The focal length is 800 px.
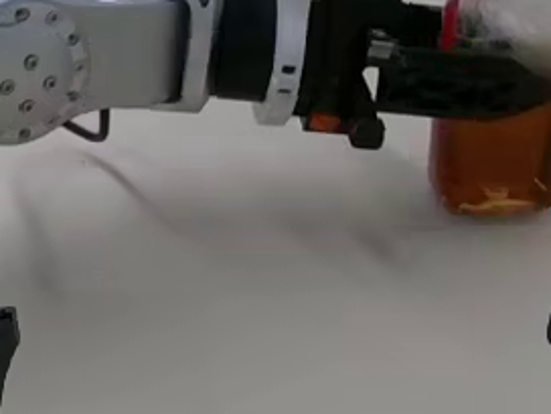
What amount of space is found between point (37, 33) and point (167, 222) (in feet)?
0.400

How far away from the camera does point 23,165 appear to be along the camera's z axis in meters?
0.428

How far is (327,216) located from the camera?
380 millimetres

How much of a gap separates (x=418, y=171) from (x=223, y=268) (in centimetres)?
12.2

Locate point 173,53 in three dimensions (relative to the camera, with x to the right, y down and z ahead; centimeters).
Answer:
(-4.0, -5.9, 31.4)

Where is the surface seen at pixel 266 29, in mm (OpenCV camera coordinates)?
(-4, -68, 313)

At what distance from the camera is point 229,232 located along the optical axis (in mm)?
371

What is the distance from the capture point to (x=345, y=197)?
394mm

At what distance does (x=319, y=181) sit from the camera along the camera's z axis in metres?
0.407

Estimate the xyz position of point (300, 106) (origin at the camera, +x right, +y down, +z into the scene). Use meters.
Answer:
(0.010, -0.040, 0.330)

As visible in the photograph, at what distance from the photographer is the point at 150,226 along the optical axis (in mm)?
377

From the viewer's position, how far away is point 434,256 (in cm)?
35.3

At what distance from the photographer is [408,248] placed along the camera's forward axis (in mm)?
358

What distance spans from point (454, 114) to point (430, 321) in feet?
0.276

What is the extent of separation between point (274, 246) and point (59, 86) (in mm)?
121

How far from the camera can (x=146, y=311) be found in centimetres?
32.4
